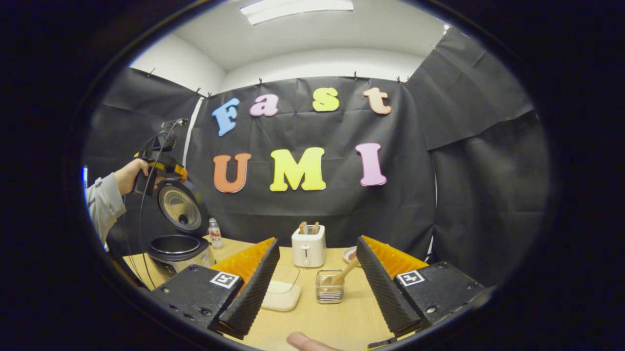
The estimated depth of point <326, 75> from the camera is 115.2 cm.
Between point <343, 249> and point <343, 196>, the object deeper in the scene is point <343, 196>.
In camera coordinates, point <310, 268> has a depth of 56.3 cm.
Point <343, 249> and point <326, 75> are 156.1 cm apart.
